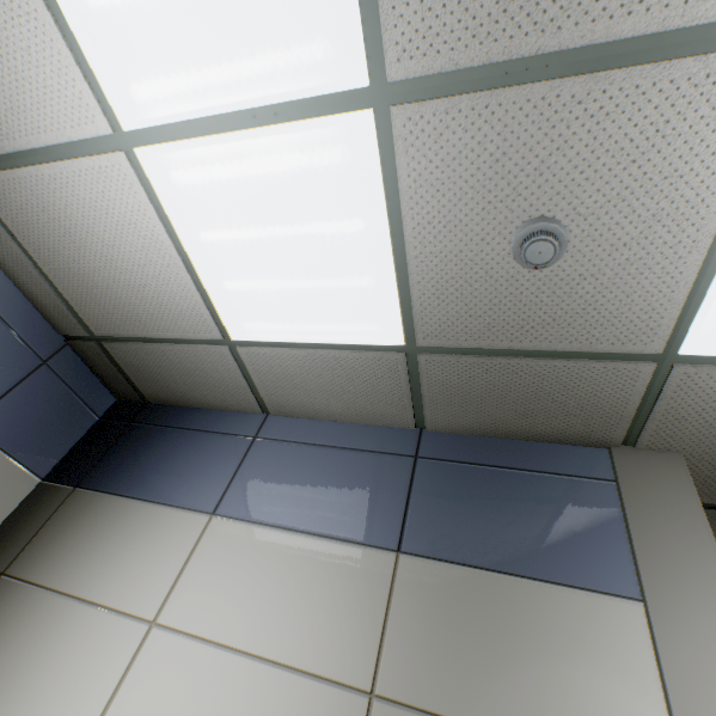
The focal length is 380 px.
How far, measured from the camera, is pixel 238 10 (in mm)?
1095

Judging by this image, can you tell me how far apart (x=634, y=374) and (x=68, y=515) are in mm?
2968

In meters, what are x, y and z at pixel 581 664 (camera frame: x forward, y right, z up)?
(1.31, 0.78, -1.06)

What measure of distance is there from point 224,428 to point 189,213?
4.53 feet

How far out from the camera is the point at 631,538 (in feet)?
5.07

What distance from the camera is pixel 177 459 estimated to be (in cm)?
235

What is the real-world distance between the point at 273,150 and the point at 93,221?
3.34 feet

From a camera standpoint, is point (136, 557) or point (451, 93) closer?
point (451, 93)

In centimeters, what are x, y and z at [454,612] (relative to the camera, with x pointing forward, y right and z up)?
(149, 38, -100)

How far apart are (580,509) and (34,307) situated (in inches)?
126

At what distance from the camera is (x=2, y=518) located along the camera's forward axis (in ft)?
7.35

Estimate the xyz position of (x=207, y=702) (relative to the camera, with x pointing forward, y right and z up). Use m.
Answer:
(1.43, -0.56, -1.29)

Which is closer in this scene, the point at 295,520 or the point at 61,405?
the point at 295,520

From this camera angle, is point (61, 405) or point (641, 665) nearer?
point (641, 665)

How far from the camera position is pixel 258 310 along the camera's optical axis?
187 centimetres

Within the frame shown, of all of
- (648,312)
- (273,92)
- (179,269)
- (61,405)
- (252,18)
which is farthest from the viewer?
(61,405)

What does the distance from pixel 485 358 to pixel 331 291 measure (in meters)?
0.74

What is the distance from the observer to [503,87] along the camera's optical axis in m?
1.06

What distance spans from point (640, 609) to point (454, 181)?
167 cm

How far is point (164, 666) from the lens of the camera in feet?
5.05

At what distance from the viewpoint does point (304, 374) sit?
2115mm

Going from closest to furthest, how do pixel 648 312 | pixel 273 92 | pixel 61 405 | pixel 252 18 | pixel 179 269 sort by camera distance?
1. pixel 252 18
2. pixel 273 92
3. pixel 648 312
4. pixel 179 269
5. pixel 61 405

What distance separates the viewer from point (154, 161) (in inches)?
58.4
